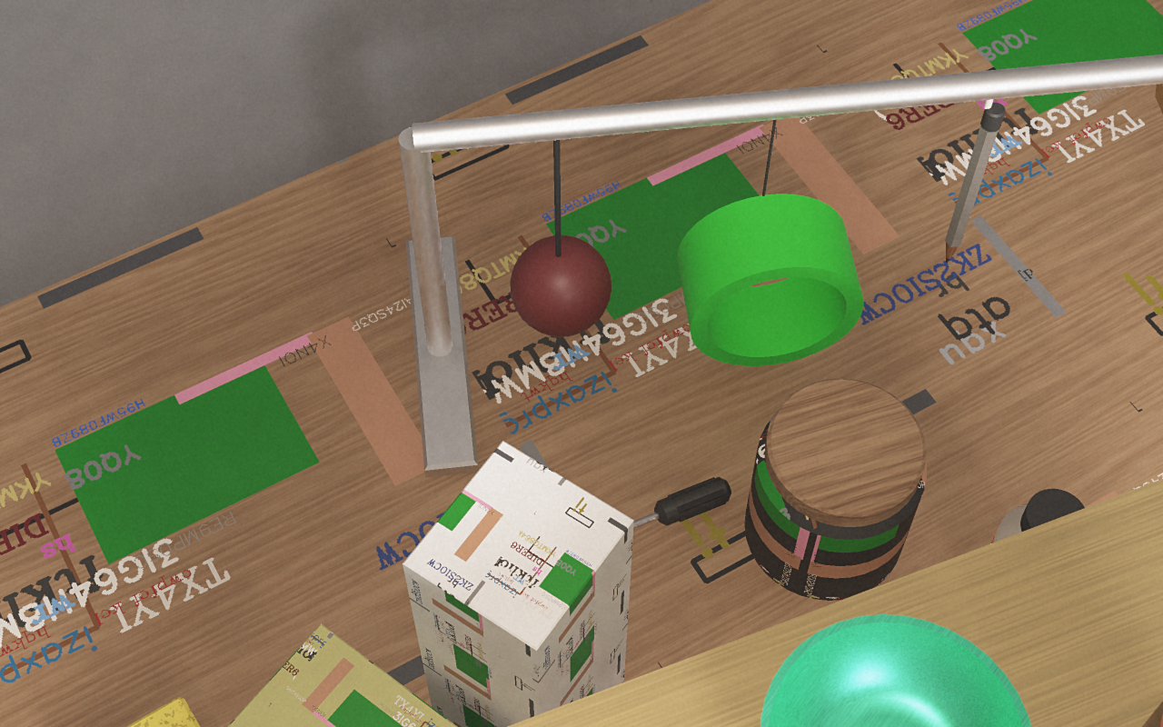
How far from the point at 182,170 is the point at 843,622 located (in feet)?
1.829

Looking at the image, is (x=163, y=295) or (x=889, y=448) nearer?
(x=889, y=448)

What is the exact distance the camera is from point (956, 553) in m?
0.919

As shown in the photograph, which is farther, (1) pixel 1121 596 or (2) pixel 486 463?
(2) pixel 486 463

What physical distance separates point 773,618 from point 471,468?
0.186 metres

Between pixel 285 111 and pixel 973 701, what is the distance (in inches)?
22.95

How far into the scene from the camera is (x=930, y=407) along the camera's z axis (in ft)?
3.178

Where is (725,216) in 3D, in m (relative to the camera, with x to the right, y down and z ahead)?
(0.077, -0.078, 0.892)

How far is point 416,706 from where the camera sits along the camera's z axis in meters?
0.791

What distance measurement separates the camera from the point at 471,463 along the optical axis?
936mm

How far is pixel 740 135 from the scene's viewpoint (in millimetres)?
1077

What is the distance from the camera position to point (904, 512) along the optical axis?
84.1cm

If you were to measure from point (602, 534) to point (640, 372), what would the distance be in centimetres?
27.4

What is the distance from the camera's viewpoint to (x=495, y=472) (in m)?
0.733

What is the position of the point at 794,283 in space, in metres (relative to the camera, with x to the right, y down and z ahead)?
(0.121, -0.046, 0.957)

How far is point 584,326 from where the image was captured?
0.928 metres

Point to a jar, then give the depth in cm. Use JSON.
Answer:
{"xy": [835, 488], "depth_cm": 82.8}

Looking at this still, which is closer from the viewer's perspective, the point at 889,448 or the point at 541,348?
the point at 889,448
